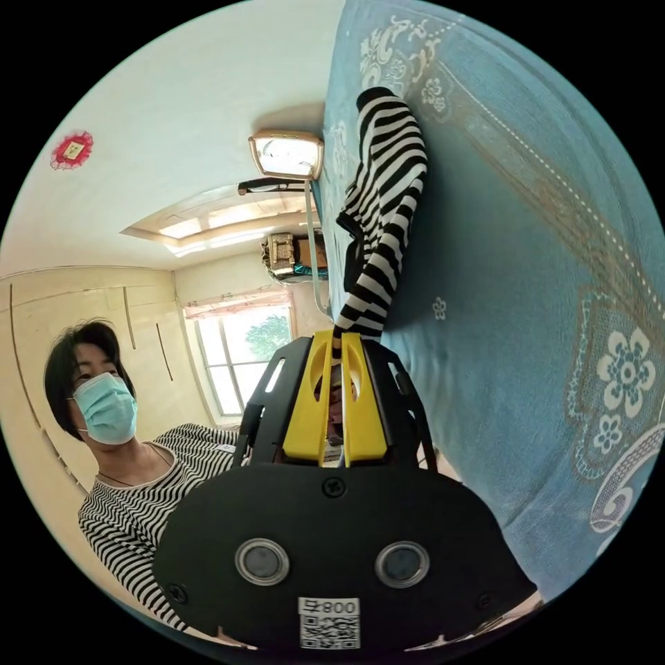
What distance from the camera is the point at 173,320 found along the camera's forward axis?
2953mm

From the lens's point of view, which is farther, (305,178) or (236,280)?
(236,280)

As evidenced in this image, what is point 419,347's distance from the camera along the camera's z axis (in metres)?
0.222

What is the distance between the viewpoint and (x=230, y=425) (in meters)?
3.886

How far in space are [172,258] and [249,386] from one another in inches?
116.63

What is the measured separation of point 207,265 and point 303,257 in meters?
1.921

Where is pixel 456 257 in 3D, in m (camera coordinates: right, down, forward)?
(0.101, -0.066, 0.136)

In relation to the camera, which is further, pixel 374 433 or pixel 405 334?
pixel 405 334

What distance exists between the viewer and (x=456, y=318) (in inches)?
5.90

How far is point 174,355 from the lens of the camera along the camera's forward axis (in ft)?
9.728

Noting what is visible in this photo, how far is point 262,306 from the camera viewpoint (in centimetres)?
326.2

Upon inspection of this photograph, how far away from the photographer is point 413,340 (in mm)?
237

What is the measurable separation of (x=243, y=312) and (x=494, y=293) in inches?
146.65

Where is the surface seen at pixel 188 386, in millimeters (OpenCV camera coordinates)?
(-3060, 1044, 3270)

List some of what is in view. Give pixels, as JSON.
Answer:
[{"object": "bed", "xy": [526, 278]}]

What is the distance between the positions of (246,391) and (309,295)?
2.576m

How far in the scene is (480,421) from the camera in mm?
121

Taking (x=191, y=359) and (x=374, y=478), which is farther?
(x=191, y=359)
